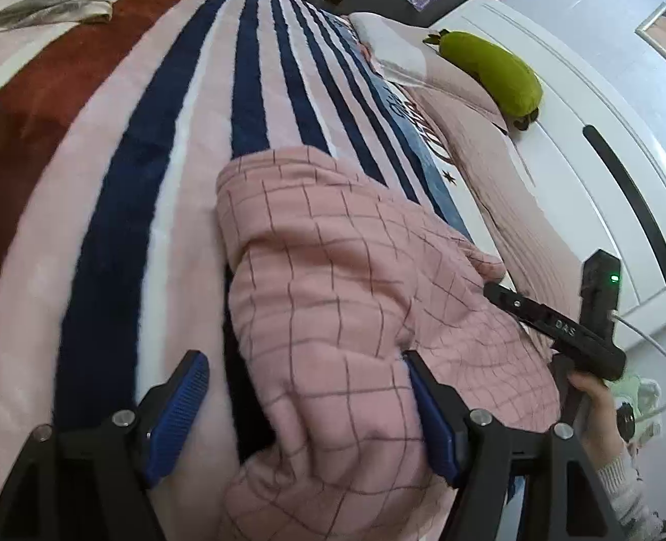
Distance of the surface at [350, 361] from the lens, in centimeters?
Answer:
9.5
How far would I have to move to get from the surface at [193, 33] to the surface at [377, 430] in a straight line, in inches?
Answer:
15.7
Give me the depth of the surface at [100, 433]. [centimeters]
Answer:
5.8
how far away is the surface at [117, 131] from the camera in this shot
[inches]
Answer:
5.3
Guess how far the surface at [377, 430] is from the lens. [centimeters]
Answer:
8.3
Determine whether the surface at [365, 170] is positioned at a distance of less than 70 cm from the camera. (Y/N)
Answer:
Y.
